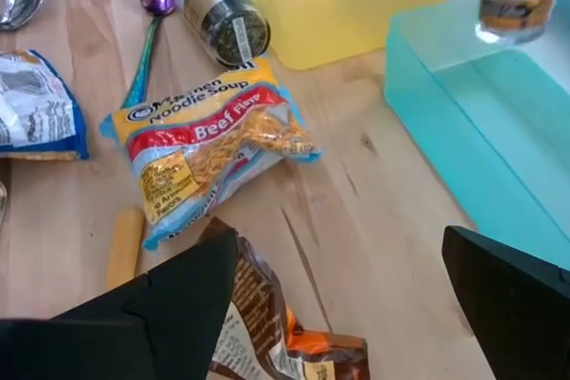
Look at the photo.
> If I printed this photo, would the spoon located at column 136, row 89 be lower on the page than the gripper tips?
No.
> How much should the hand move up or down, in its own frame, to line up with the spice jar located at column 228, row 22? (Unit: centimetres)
Target offset 8.2 cm up.
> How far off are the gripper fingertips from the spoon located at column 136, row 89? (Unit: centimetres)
Estimated at 26.7 cm.
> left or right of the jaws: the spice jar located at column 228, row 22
Left.
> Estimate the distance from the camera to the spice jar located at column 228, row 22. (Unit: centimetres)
It's about 27.1 cm away.
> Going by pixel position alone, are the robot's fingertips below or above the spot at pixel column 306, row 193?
The robot's fingertips appear below the spot at pixel column 306, row 193 in the shot.
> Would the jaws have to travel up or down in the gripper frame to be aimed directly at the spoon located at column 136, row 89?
Move up.
